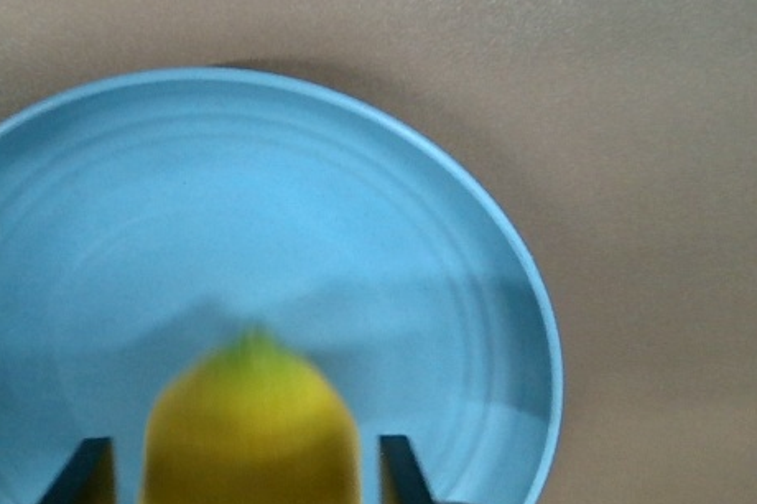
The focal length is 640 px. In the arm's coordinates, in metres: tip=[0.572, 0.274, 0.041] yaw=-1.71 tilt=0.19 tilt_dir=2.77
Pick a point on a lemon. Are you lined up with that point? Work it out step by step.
Lemon: pixel (250, 488)
Where the gripper would land: (246, 458)
Gap right in the picture ≈ 0.003 m
Gap up in the picture ≈ 0.008 m (as if seen from straight overhead; perspective puts the point's pixel below the landing spot)
Picture right, in the arm's axes = (cos(yaw), sin(yaw)) = (cos(-1.71), sin(-1.71)) = (-0.139, -0.990)
Picture up, in the arm's axes = (-sin(yaw), cos(yaw)) = (0.990, -0.139)
Move = gap right * picture right + gap up * picture up = 0.003 * (-0.139, -0.990) + 0.008 * (0.990, -0.139) = (0.008, -0.004) m
Goal = tip + move = (0.572, 0.274) + (0.008, -0.004) = (0.580, 0.270) m
Distance to move = sqrt(0.008^2 + (-0.004)^2) = 0.009 m
Lined up (within 0.02 m)? 0.009 < 0.02, so yes
